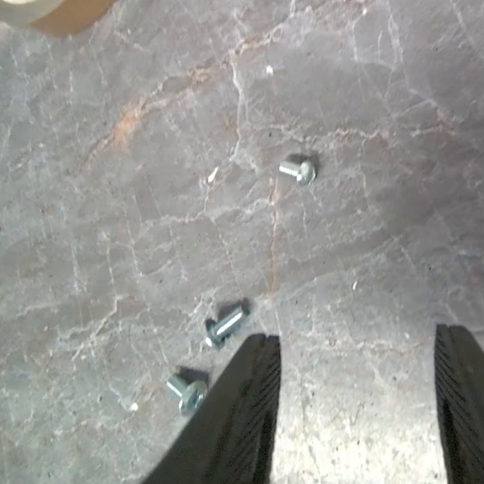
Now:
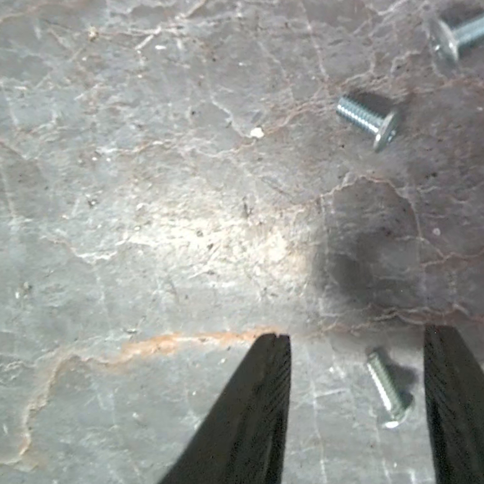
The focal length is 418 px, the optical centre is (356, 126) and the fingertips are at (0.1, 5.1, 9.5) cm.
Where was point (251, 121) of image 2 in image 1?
[131, 399]
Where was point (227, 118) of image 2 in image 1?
[118, 399]
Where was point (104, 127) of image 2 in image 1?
[56, 415]
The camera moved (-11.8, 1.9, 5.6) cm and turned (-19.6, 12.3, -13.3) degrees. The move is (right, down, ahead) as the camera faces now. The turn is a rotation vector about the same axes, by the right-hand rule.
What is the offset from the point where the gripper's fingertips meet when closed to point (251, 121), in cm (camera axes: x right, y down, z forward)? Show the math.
Match in image 1: (131, 399)
Lens distortion: small
With the camera's turn undone = (131, 399) rotated by (19.6, -12.3, 13.3) degrees = (-4, 187)
Disparity in x = -4 - 251 = -255 px
Pixels from centre = -4 - 356 = -360 px
Depth = (focal length * move right - pixels from centre * move ahead) / disparity = (418 * (-11.8) - (-360) * 5.6) / (-255) = (-4932.4 - (-2016)) / (-255) = -2916.4 / (-255) = 11.4 cm
Right of the camera = (x - centre x) * depth / focal length = (251 - 356) * 11.4 / 418 = -2.9 cm
Down from the camera = (y - centre y) * depth / focal length = (121 - 126) * 11.4 / 418 = -0.1 cm
Offset = (right, down, depth) - fingertips = (-2.9, -0.1, 11.4) - (0.1, 5.1, 9.5) = (-3.0, -5.2, 1.9) cm
Would the fingertips close on that exact spot? no
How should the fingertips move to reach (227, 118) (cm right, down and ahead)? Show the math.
Match in image 1: (118, 399)
Lens distortion: small
With the camera's turn undone = (118, 399) rotated by (19.6, -12.3, 13.3) degrees = (-19, 185)
Disparity in x = -19 - 227 = -246 px
Pixels from centre = -19 - 356 = -375 px
Depth = (focal length * move right - pixels from centre * move ahead) / disparity = (418 * (-11.8) - (-375) * 5.6) / (-246) = (-4932.4 - (-2100)) / (-246) = -2832.4 / (-246) = 11.5 cm
Right of the camera = (x - centre x) * depth / focal length = (227 - 356) * 11.5 / 418 = -3.5 cm
Down from the camera = (y - centre y) * depth / focal length = (118 - 126) * 11.5 / 418 = -0.2 cm
Offset = (right, down, depth) - fingertips = (-3.5, -0.2, 11.5) - (0.1, 5.1, 9.5) = (-3.6, -5.3, 2.0) cm
Would the fingertips close on that exact spot? no
